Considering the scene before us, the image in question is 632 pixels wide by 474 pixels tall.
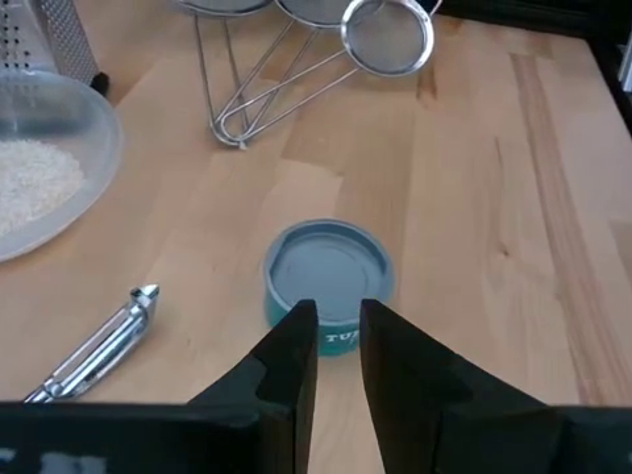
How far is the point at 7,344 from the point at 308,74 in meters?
0.315

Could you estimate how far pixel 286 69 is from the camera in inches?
15.54

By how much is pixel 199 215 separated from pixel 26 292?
104mm

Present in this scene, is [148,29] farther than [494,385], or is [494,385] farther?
[148,29]

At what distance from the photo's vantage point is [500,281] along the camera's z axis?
10.27 inches

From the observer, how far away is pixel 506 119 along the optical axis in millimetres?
381

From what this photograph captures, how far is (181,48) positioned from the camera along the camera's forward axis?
0.404 meters

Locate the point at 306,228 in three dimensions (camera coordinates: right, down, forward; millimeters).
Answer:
(-6, -5, 229)

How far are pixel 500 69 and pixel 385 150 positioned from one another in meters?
0.203

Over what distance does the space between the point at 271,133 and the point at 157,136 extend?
0.087 meters

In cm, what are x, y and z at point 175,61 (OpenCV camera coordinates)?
(-13.0, -16.3, 38.8)

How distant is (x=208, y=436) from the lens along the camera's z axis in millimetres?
35

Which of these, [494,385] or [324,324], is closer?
[494,385]

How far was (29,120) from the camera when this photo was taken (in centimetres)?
27.9

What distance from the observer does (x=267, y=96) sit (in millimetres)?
362

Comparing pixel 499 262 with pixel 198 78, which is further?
pixel 198 78

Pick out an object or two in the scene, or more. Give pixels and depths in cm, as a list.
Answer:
- table (503, 198): 31.1 cm
- tuna can (329, 279): 21.6 cm

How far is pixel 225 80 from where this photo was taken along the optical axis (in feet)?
1.220
